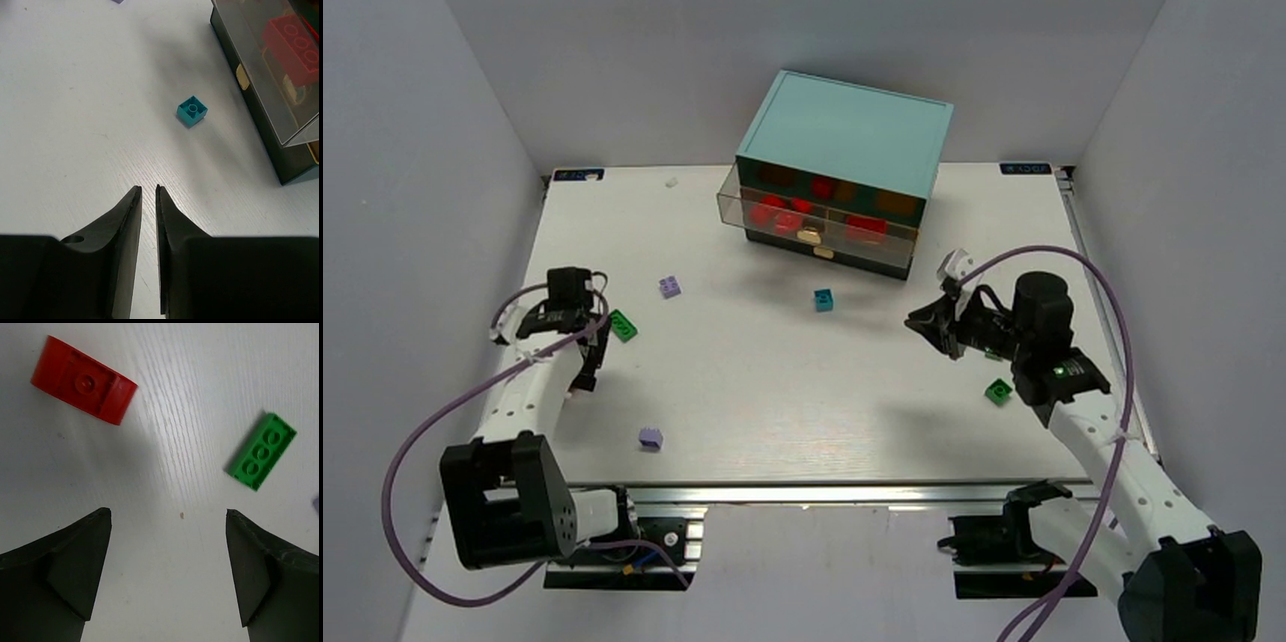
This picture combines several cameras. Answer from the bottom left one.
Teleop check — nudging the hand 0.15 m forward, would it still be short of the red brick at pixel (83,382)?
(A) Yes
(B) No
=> (B)
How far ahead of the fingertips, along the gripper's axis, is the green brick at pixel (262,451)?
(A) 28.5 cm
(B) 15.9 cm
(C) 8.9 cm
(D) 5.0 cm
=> (C)
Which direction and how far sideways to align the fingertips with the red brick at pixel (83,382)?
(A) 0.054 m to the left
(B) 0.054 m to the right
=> (A)
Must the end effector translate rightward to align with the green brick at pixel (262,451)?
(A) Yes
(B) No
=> (A)
